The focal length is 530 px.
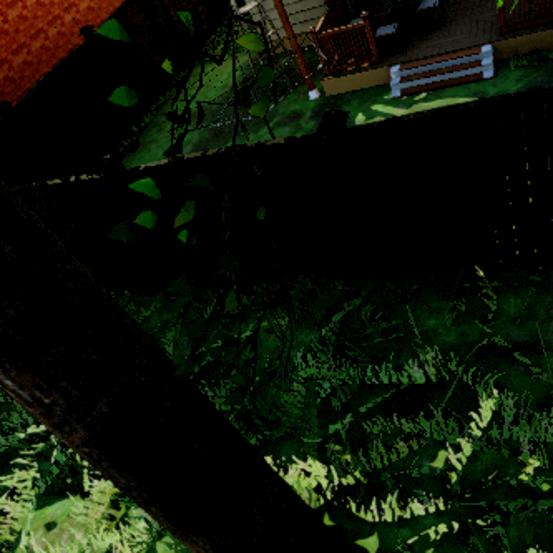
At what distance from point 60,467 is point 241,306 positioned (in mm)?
3182

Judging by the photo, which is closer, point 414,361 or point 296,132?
point 414,361

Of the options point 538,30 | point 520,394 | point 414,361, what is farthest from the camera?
point 538,30

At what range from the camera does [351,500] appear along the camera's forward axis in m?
5.26

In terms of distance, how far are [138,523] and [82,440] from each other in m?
3.48

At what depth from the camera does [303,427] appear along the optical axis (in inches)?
249

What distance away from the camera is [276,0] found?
1067 centimetres

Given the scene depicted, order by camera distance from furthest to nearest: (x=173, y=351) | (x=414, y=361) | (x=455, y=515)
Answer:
(x=173, y=351) → (x=414, y=361) → (x=455, y=515)

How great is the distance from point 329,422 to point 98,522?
299 centimetres

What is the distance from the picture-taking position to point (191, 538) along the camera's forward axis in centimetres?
378

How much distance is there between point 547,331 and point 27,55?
1800 centimetres

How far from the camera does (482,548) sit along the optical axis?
455cm

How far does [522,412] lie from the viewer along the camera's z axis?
5.13 m

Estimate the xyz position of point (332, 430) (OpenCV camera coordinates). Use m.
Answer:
(0.69, 1.80, 6.06)

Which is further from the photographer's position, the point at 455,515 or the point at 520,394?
the point at 520,394

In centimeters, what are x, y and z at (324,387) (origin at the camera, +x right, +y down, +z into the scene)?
(63, 138, 649)

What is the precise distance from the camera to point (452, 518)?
4.85 m

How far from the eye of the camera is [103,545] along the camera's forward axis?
6303mm

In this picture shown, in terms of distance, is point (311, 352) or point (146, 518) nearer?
point (146, 518)

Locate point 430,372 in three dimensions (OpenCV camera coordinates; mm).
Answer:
(1817, 1125, 5950)

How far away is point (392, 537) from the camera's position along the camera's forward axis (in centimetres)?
498

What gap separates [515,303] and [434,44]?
22.4ft

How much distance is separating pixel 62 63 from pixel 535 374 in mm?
11957
